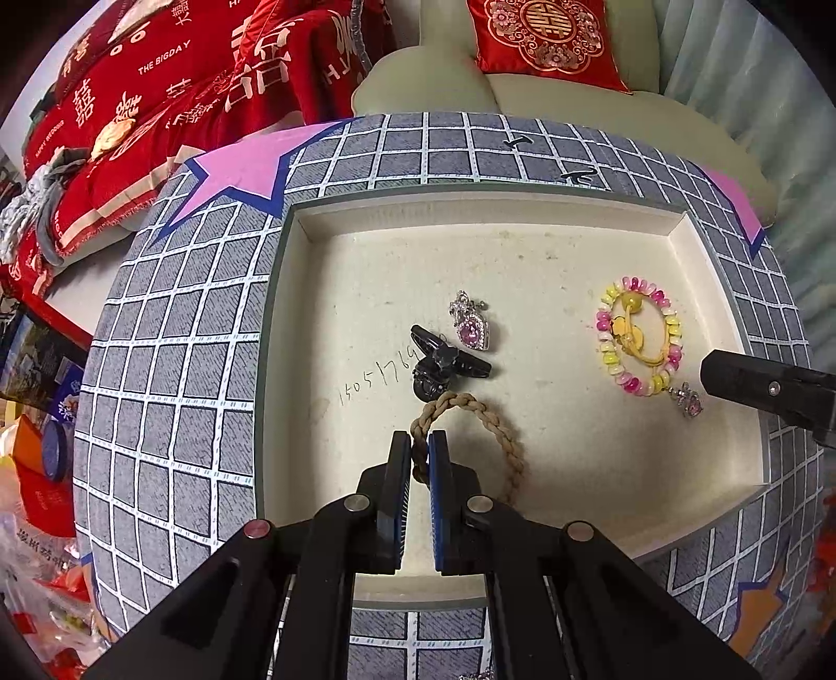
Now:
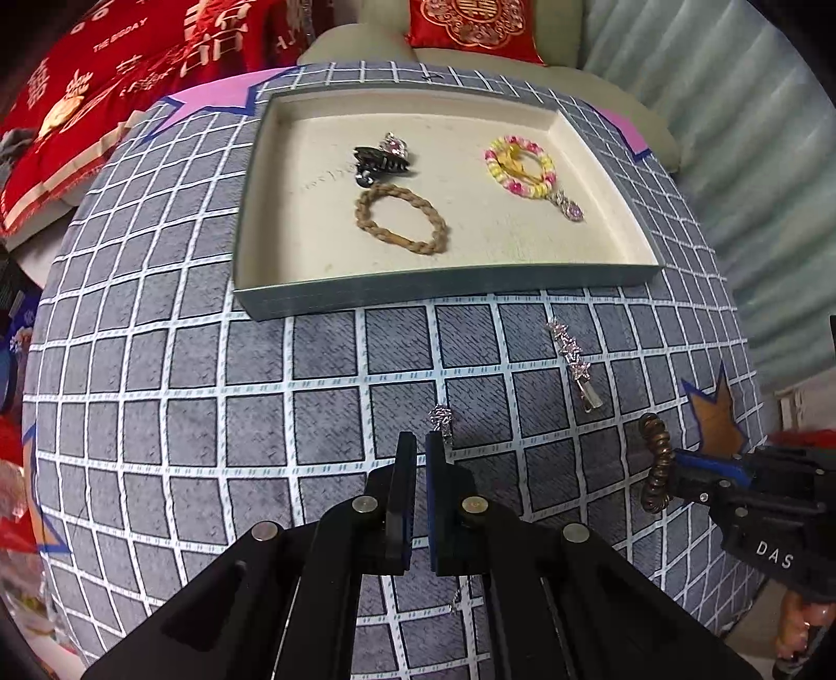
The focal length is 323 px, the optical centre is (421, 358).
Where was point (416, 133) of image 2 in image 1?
[502, 272]
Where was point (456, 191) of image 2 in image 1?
[553, 401]
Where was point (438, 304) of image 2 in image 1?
hidden
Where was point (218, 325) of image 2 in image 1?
hidden
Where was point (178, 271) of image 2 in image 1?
[207, 480]
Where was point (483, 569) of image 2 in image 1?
on the gripper
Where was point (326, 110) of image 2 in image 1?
[373, 223]
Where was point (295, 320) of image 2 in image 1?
hidden
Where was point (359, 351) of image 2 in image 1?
[409, 620]
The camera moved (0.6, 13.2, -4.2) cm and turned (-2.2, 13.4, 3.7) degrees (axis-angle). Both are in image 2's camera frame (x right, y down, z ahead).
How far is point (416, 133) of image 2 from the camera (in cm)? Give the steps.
Same point in image 1: (502, 272)
Lens distortion: too large to triangulate
Depth by eye ≈ 22.8 cm
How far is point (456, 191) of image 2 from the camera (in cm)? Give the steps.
Same point in image 1: (553, 401)
Lens distortion: too large to triangulate
Depth by eye ≈ 20.9 cm
